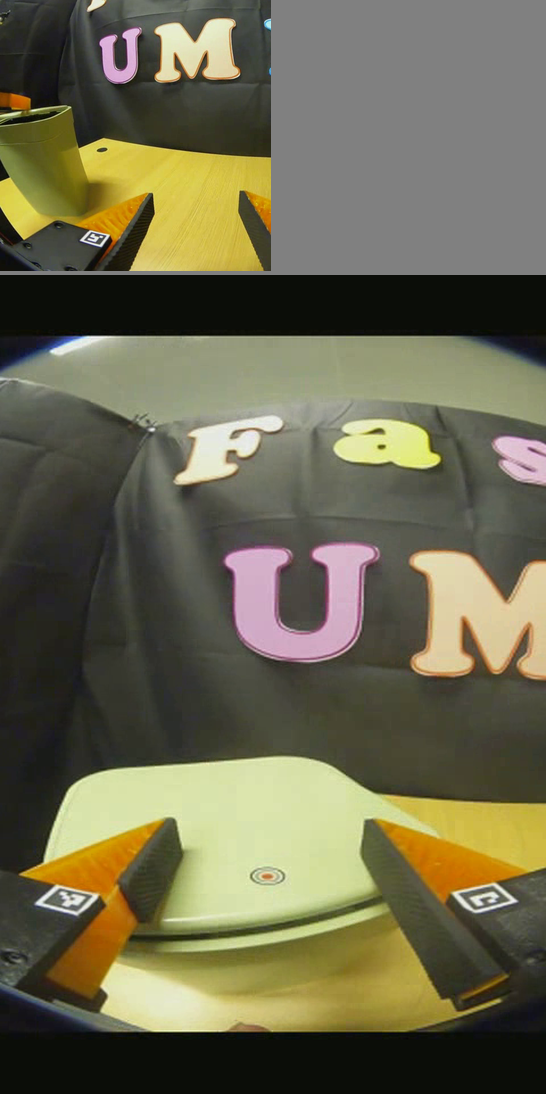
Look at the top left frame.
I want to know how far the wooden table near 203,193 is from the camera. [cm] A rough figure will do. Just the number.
45
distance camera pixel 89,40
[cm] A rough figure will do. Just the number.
92
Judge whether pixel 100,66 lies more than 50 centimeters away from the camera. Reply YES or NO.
YES.
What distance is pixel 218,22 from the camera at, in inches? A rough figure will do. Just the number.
21
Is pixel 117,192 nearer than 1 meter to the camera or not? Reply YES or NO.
YES.
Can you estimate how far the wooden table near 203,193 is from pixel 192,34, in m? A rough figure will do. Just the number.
0.69
